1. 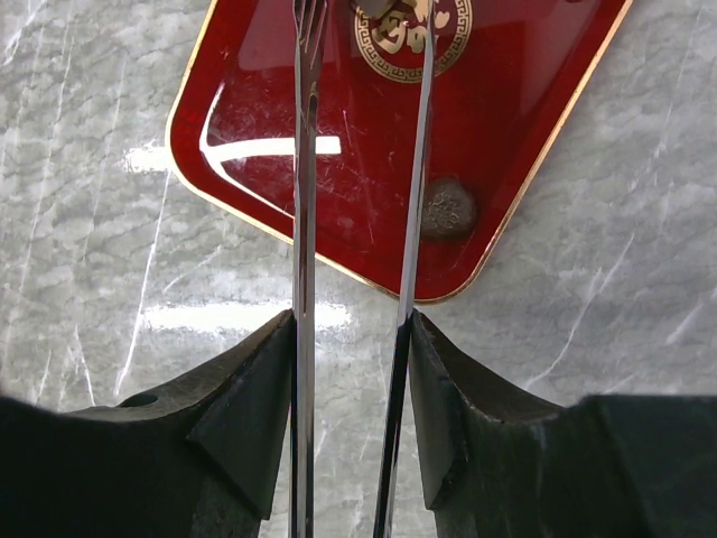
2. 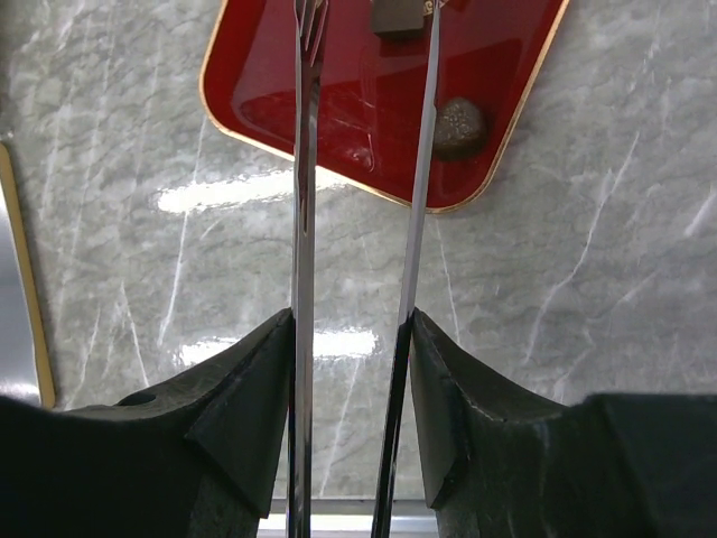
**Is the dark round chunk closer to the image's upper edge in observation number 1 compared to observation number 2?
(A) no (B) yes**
(A)

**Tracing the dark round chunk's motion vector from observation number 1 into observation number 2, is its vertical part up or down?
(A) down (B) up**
(B)

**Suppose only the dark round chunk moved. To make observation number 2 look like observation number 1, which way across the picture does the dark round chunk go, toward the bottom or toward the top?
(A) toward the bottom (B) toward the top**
(A)

